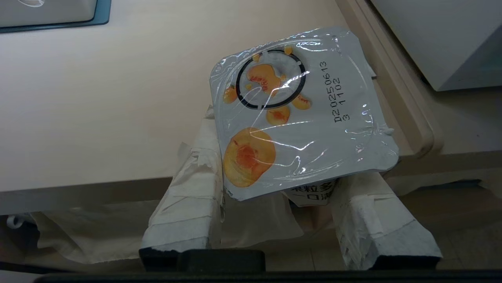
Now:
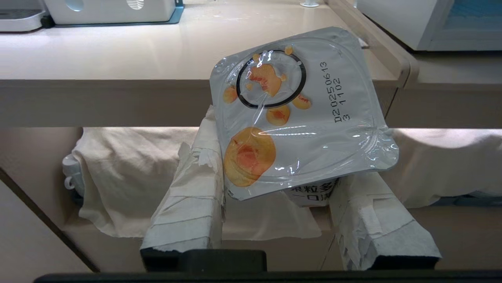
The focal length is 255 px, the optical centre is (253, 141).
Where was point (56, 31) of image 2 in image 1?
out of view
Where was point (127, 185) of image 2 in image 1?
[89, 212]
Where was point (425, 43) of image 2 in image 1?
[451, 83]
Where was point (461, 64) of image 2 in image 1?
[487, 108]
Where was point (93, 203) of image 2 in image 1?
[52, 232]
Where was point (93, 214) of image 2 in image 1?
[55, 243]
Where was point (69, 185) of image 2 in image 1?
[13, 224]
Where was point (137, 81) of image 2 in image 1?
[64, 188]
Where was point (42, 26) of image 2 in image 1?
out of view
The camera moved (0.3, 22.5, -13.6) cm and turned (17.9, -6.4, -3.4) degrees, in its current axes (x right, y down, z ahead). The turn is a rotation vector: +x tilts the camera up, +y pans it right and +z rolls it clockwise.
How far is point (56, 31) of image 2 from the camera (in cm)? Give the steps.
Same point in image 1: out of view, so can't triangulate
Depth by eye ≈ 58.5 cm
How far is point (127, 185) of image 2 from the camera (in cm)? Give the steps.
Same point in image 1: (89, 212)
Lens distortion: small
Corrected for the turn = (89, 212) rotated by (-17.9, 6.4, 3.4) degrees = (101, 290)
Disparity in y = 290 - 185 = 105 px
Pixels from centre = 290 - 141 = 149 px
Depth = (focal length · move down - pixels from centre · move ahead) / disparity = (255 · 22.5 - 149 · (-13.6)) / 105 = (5737.5 - (-2026.4)) / 105 = 7763.9 / 105 = 73.9 cm
